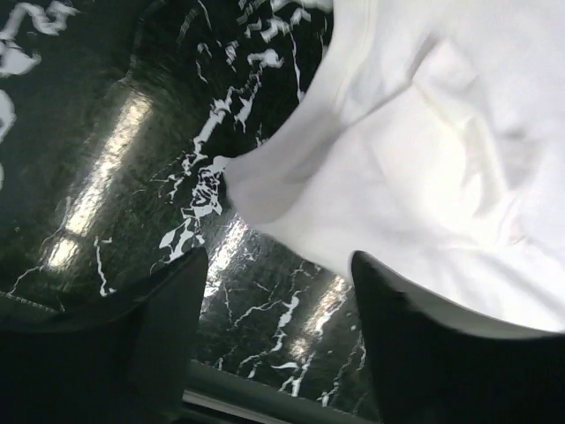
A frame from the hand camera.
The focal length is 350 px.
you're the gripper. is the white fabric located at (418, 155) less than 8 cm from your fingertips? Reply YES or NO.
NO

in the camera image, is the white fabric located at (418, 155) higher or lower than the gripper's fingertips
higher

